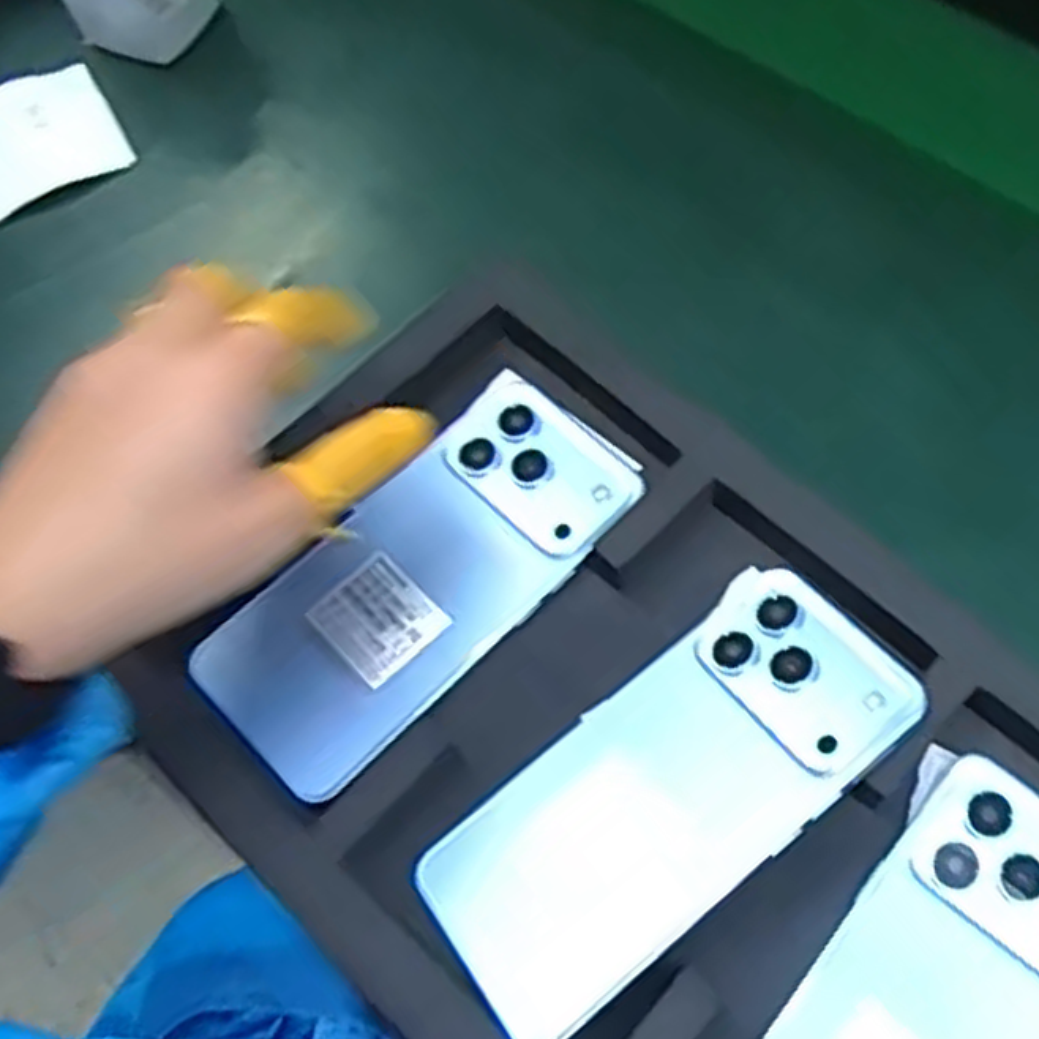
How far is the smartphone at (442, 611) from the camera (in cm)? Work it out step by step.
Edge pixels: (244, 741), (592, 428)
Physical size across the view ~ 17.4 cm
Apparent size = sqrt((592 - 244)**2 + (741 - 428)**2) = 468 px
Focal length ~ 1070 px
Depth = focal length * physical size / apparent size = 1070 * 17.4 / 468 = 39.8 cm
